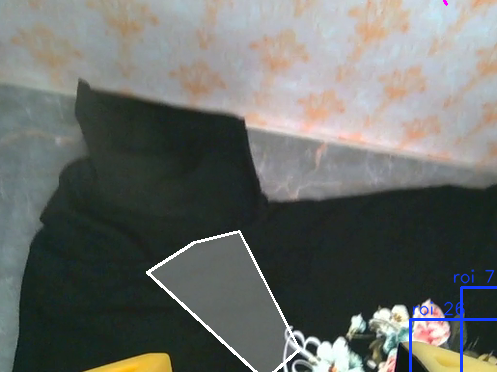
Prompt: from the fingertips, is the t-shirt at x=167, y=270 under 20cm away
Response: No.

